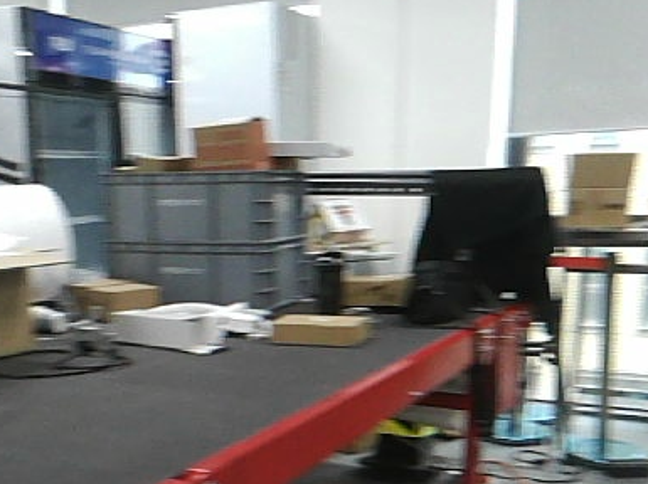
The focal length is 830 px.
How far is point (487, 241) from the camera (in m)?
2.28
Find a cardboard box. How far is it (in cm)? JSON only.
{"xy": [295, 330], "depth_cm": 192.6}
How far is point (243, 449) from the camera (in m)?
1.23
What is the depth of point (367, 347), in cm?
186.7
